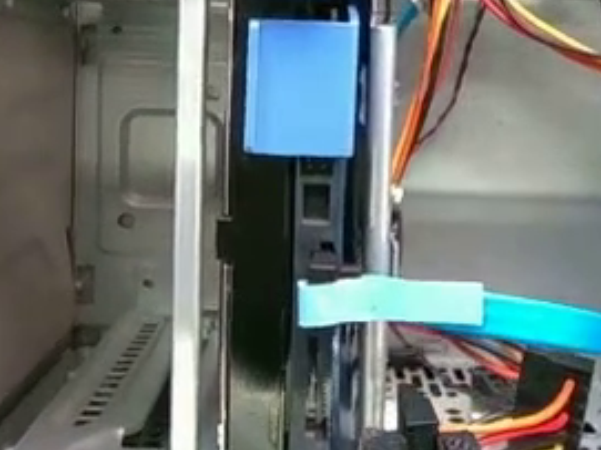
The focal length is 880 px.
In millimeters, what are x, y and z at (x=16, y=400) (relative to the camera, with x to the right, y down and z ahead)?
(-75, 46, 248)

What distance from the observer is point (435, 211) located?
332mm

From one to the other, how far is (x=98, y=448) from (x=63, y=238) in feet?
0.355

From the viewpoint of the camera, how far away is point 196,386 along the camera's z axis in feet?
0.603

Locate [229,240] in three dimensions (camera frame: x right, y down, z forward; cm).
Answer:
(-1.4, 0.3, 17.8)

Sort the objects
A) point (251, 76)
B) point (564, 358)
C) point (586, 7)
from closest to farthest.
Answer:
1. point (251, 76)
2. point (564, 358)
3. point (586, 7)

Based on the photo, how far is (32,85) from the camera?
0.896 ft

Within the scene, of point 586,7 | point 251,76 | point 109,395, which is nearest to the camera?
point 251,76

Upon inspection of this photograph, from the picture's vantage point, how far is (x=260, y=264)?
179 mm

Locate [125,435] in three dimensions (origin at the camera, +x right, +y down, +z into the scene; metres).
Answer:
(-0.042, 0.051, 0.225)

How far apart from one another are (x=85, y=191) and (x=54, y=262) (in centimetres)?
3.9

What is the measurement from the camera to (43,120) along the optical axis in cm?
28.6

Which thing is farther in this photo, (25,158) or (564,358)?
(25,158)

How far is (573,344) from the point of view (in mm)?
171

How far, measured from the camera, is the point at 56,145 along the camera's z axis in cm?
30.3

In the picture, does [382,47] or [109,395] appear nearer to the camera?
[382,47]

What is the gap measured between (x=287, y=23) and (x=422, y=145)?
0.552 ft

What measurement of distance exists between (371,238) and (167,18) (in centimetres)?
16.9

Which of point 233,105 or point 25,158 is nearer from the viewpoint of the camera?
point 233,105

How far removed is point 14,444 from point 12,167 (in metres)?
0.079

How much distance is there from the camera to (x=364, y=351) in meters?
0.189

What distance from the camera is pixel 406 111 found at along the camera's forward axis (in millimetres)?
255

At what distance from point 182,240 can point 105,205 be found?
0.522 feet
